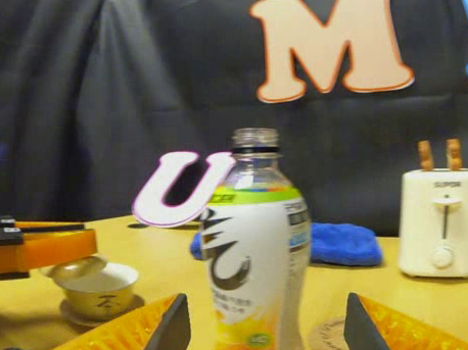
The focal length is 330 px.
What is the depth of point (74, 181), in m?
1.080
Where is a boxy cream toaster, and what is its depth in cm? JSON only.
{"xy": [445, 193], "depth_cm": 39.7}
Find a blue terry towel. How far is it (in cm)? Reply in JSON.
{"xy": [344, 246], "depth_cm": 48.0}
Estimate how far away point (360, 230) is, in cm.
52.8
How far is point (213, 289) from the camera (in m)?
0.171
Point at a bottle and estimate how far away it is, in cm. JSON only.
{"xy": [254, 215], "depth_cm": 16.4}
